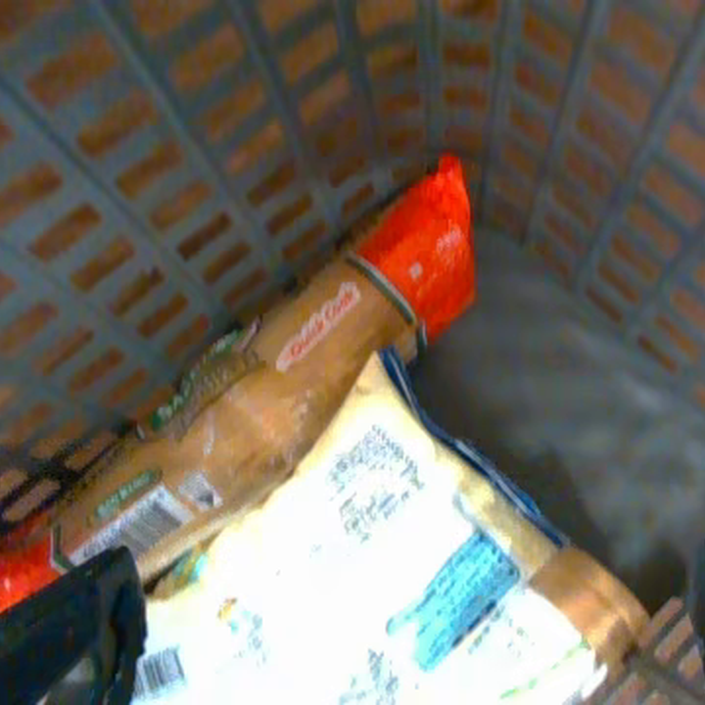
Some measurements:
is the grey basket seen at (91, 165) on the gripper's right side
Answer: no
How far does the hand need to go straight ahead to be even with the grey basket in cm? Reply in plain English.
Answer: Close to 14.0 centimetres.
